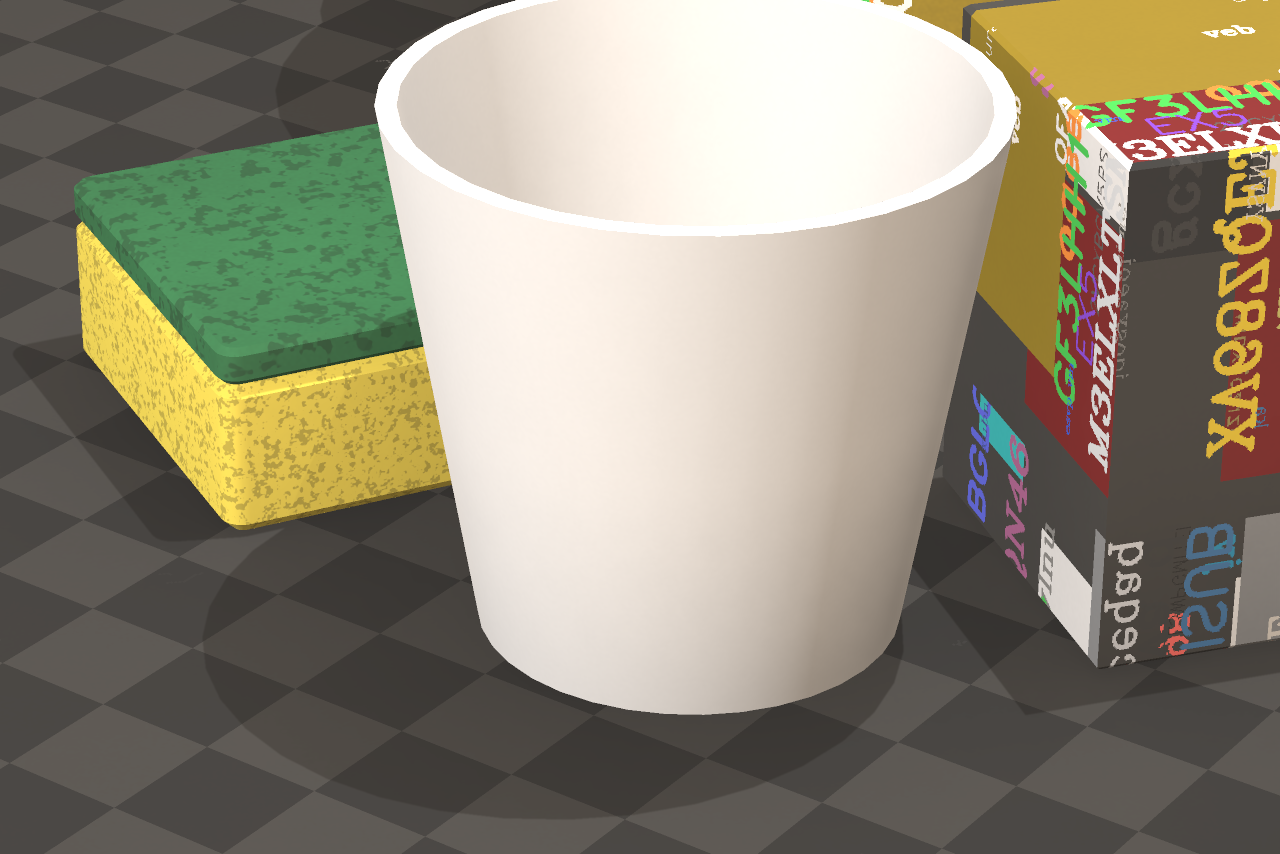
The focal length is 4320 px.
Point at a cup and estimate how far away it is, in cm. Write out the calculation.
Position in the image: (693, 372)
Edges: (426, 357), (960, 357)
Size in pixels = 960 − 426 = 534 px
Physical size ≈ 7.3 cm
Distance from the camera = focal length × physical size ÷ size in pixels = 4320 × 7.3 ÷ 534 = 59.1 cm
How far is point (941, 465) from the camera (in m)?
0.66
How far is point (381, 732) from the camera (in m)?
0.59
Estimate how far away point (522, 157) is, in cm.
62.3
